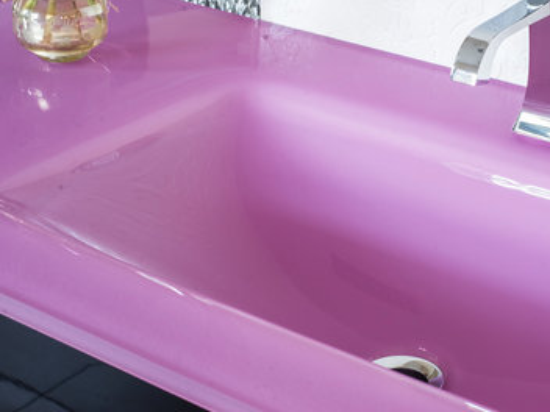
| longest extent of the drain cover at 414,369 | 6 centimeters. |
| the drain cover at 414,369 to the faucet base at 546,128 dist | 24 centimeters. |
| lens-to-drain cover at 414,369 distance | 123 centimeters. |
